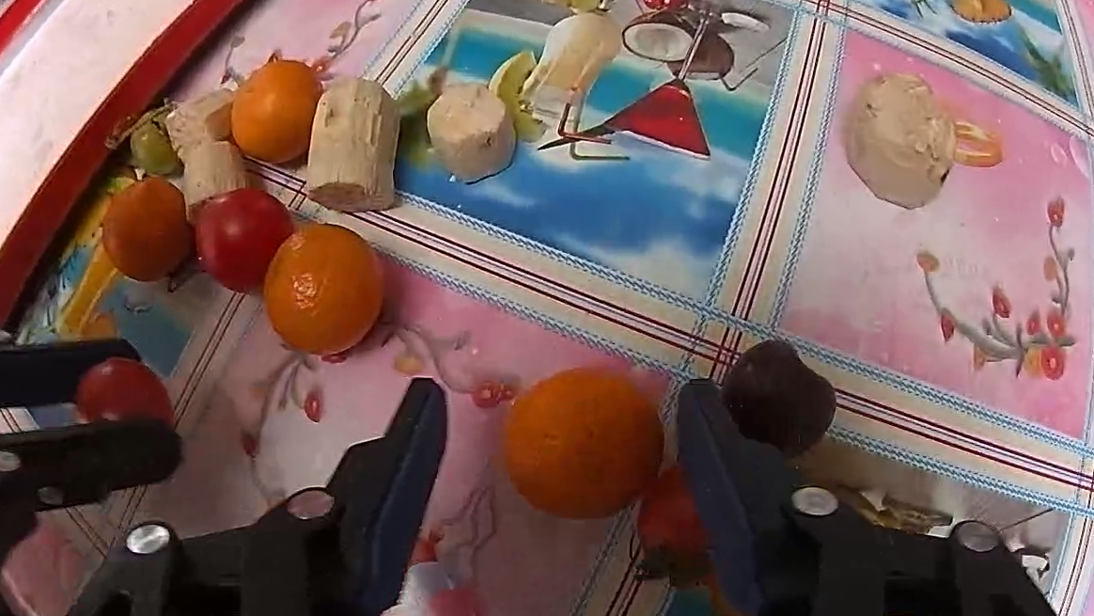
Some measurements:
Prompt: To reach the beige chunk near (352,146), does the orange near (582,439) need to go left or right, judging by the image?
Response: left

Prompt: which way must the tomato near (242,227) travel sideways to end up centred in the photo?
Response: right

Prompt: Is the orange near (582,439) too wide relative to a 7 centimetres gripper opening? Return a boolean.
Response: False

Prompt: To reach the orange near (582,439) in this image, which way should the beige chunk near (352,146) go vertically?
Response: down

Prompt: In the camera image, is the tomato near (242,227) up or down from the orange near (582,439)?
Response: up

